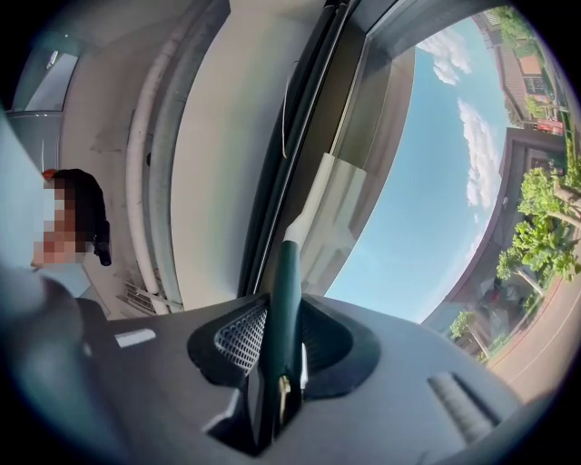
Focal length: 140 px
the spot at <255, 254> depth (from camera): 270 mm.
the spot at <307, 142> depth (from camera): 185 mm.
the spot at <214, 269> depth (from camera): 419 mm.
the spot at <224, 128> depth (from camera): 260 mm.
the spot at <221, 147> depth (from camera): 277 mm.
